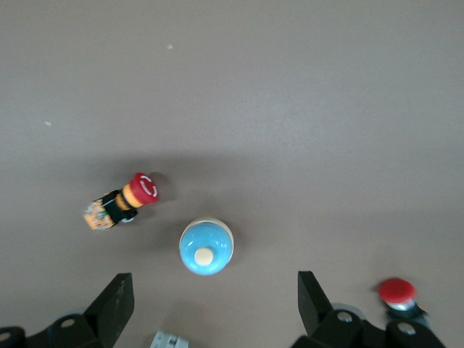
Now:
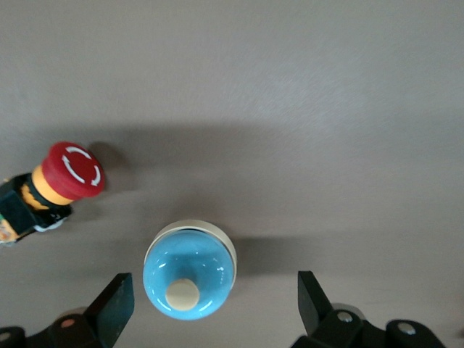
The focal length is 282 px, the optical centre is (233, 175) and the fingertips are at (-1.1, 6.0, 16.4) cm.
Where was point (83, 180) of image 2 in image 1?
[150, 193]
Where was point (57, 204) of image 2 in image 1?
[134, 207]
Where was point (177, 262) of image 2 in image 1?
[200, 240]
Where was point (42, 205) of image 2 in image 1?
[126, 207]
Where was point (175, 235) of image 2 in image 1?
[198, 226]
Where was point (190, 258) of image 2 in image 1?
[207, 238]
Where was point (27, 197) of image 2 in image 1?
[118, 203]
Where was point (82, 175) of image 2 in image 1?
[150, 191]
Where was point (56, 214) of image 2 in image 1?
[132, 213]
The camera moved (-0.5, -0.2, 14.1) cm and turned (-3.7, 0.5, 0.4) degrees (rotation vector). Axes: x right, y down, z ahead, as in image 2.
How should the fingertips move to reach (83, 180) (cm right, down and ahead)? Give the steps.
In image 1: (150, 193)
Lens distortion: small
With the camera's turn undone = (150, 193) rotated by (3.7, -0.5, -0.4) degrees = (148, 175)
Disparity in x = 148 − 83 = 65 px
Pixels from centre = 148 − 233 = -85 px
Depth = (focal length × move right − pixels from centre × move ahead) ÷ disparity = (282 × (-0.5) − (-85) × 14.1) ÷ 65 = (-141 − (-1198.5)) ÷ 65 = 1057.5 ÷ 65 = 16.3 cm
Right of the camera = (x − centre x) × depth ÷ focal length = (83 − 233) × 16.3 ÷ 282 = -8.7 cm
Down from the camera = (y − centre y) × depth ÷ focal length = (180 − 175) × 16.3 ÷ 282 = 0.3 cm
From the fingertips = (right, down, depth) − fingertips = (-8.7, 0.3, 16.3) − (-1.1, 6.0, 16.4) = (-7.6, -5.7, -0.1) cm
Between the fingers? no
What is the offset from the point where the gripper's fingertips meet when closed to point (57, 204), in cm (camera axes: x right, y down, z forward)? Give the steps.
In image 1: (134, 207)
Lens distortion: small
With the camera's turn undone = (134, 207) rotated by (3.7, -0.5, -0.4) degrees = (132, 189)
Disparity in x = 132 − 57 = 75 px
Pixels from centre = 132 − 233 = -101 px
Depth = (focal length × move right − pixels from centre × move ahead) ÷ disparity = (282 × (-0.5) − (-101) × 14.1) ÷ 75 = (-141 − (-1424.1)) ÷ 75 = 1283.1 ÷ 75 = 17.1 cm
Right of the camera = (x − centre x) × depth ÷ focal length = (57 − 233) × 17.1 ÷ 282 = -10.7 cm
Down from the camera = (y − centre y) × depth ÷ focal length = (204 − 175) × 17.1 ÷ 282 = 1.8 cm
From the fingertips = (right, down, depth) − fingertips = (-10.7, 1.8, 17.1) − (-1.1, 6.0, 16.4) = (-9.6, -4.2, 0.7) cm
Between the fingers? no
